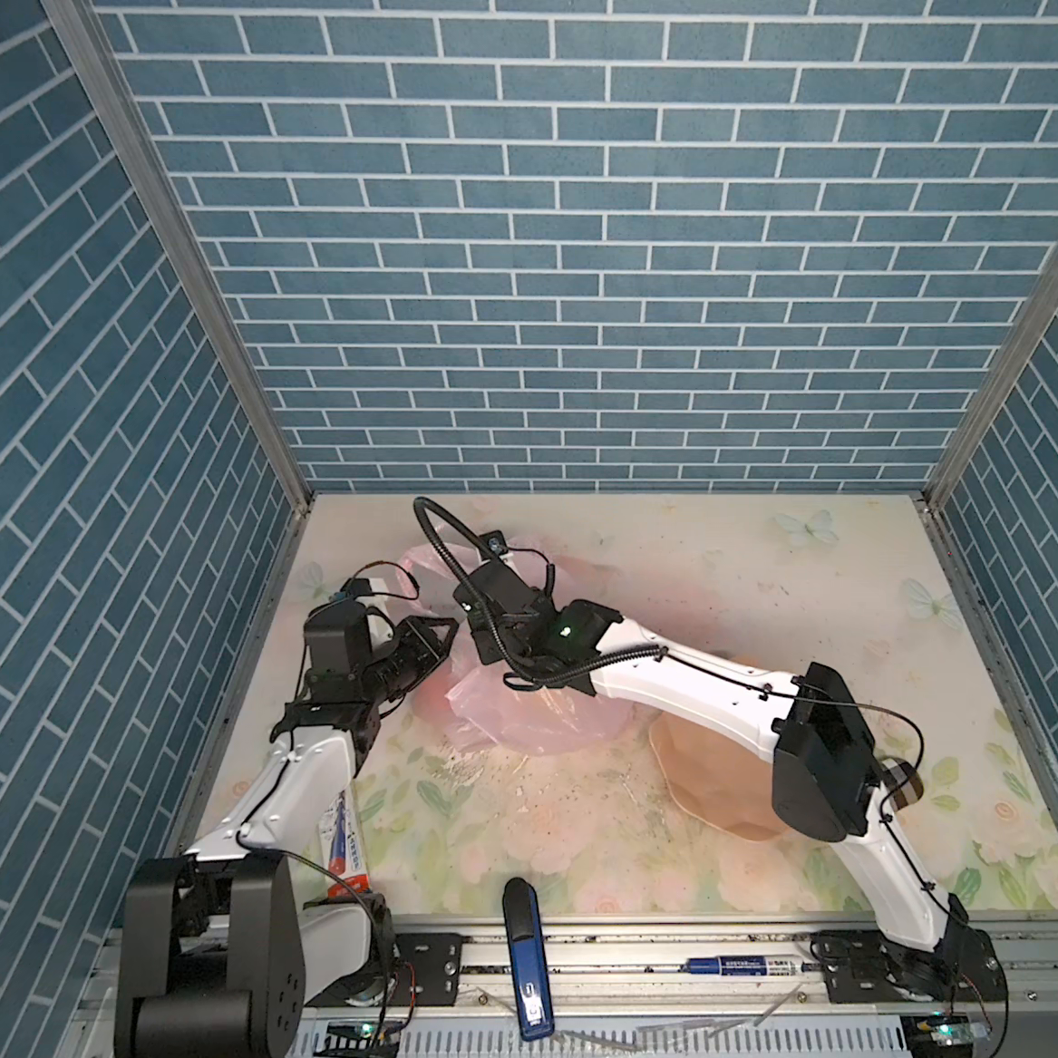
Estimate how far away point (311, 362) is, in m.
1.05
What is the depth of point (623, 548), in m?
1.16
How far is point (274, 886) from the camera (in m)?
0.42
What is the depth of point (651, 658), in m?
0.58
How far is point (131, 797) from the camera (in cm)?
81.4
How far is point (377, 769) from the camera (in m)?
0.90
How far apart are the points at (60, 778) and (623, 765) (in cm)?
63.8
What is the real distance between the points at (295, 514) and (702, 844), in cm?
92.9
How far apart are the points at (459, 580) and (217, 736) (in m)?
0.61
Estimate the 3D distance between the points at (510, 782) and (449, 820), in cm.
9.0
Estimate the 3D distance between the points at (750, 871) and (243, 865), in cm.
60.5
